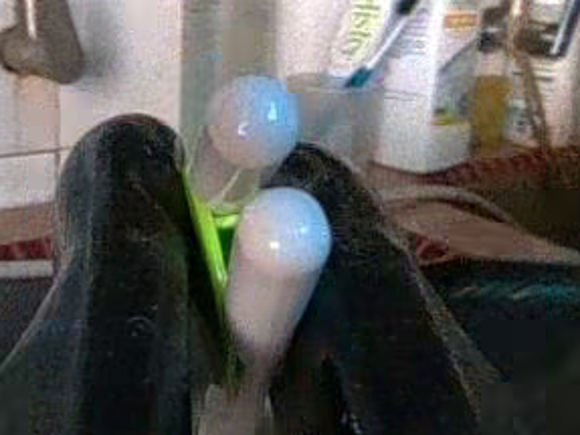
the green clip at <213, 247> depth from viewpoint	3.2 inches
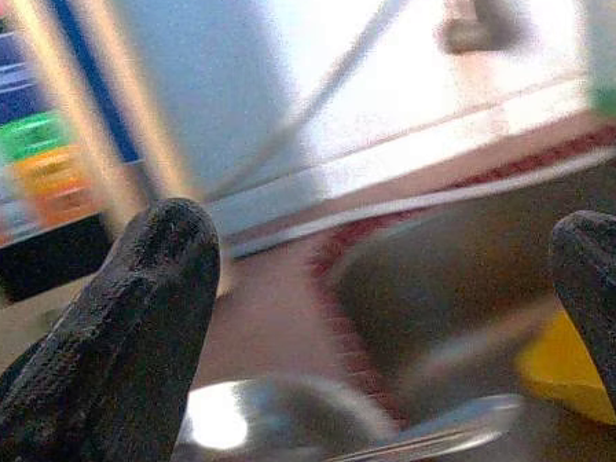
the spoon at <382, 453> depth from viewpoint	7.7 inches
